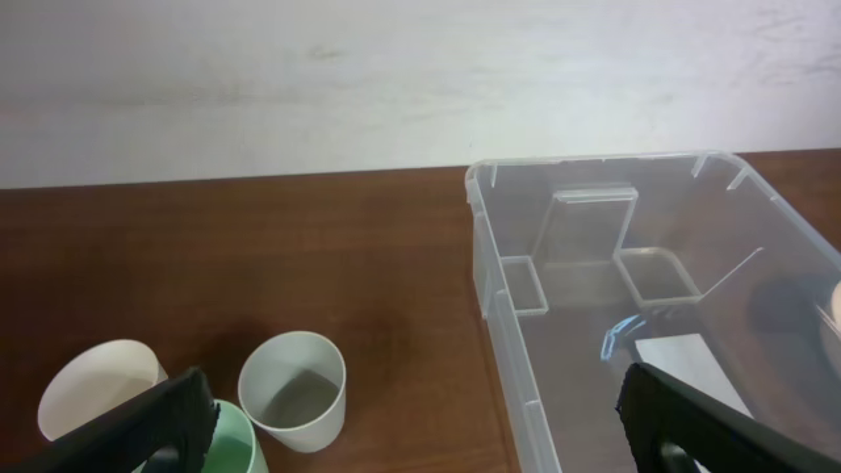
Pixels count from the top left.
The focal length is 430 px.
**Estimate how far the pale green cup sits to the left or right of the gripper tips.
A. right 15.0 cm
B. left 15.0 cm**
B

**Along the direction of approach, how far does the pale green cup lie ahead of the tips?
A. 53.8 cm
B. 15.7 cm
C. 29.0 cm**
B

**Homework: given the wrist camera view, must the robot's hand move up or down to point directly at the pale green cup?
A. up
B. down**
B

